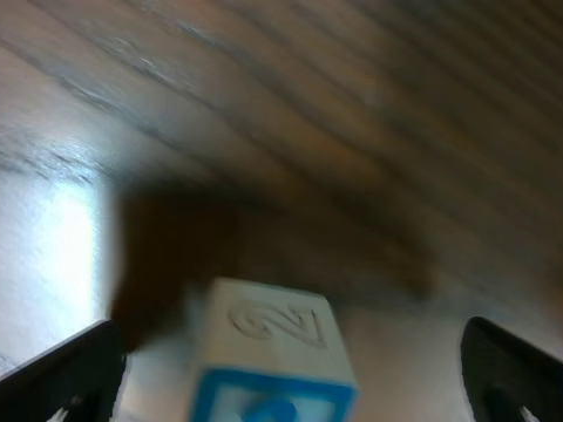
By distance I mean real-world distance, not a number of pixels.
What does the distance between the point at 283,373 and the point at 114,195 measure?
0.174ft

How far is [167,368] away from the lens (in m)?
0.102

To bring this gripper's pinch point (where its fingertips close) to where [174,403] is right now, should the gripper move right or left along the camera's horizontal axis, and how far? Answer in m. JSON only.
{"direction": "left", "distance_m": 0.031}

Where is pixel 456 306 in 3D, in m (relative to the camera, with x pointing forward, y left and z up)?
(0.104, -0.048, -0.026)

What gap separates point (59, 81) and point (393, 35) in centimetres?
7.0

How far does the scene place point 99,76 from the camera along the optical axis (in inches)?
3.05

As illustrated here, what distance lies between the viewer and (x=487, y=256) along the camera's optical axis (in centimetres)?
9.9

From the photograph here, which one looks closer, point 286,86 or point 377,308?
point 286,86

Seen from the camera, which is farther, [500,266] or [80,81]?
[500,266]

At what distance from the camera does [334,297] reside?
99 mm

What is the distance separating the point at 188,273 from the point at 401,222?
0.054 m

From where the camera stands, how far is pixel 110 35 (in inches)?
2.96

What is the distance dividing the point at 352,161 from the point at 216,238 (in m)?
0.037

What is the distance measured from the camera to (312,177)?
8.8 centimetres

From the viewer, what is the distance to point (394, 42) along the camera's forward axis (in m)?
0.080

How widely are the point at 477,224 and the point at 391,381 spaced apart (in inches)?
2.04

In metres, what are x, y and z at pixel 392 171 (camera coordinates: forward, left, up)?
(0.089, -0.026, 0.009)

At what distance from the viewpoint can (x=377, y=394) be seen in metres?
0.112

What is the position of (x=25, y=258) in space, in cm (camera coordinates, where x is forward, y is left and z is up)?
(8.9, 6.0, -1.1)

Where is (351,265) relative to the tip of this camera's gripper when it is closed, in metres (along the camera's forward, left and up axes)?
(0.002, -0.017, 0.021)

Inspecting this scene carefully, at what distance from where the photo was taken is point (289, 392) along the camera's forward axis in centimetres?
6.9

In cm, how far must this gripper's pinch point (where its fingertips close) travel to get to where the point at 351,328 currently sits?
2.0

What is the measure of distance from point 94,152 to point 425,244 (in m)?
0.081

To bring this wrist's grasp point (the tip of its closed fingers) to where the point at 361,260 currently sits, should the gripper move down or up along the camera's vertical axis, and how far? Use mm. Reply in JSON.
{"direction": "up", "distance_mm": 22}
